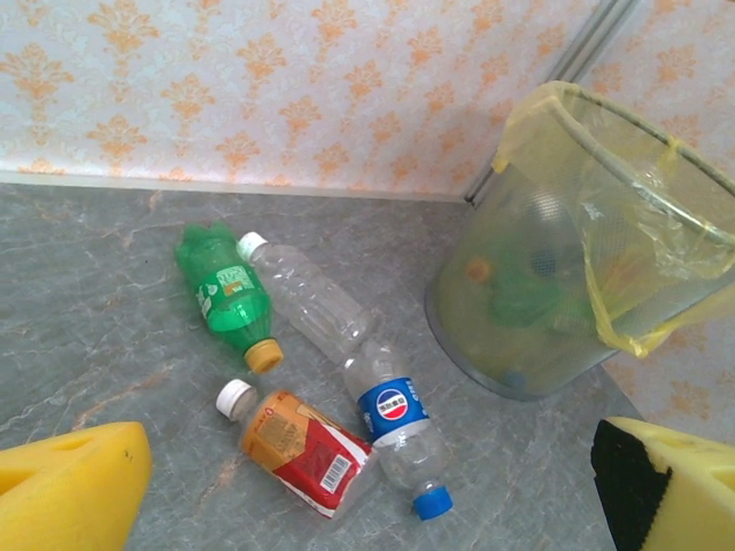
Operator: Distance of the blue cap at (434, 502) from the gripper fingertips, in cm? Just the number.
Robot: 31.7
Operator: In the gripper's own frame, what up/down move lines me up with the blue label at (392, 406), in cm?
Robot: down by 20.1
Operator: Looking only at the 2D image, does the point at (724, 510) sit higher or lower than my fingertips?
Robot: lower
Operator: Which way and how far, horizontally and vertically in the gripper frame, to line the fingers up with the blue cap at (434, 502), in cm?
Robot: right by 5.5 and down by 25.3
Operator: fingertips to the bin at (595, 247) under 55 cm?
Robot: yep
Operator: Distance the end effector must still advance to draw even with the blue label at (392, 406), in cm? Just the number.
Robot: 23.5
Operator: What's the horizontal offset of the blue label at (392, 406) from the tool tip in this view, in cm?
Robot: right by 2.1
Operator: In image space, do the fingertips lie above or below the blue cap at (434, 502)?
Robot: above
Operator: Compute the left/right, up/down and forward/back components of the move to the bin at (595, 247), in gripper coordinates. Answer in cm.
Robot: right by 19.2, down by 7.1 and forward by 28.6
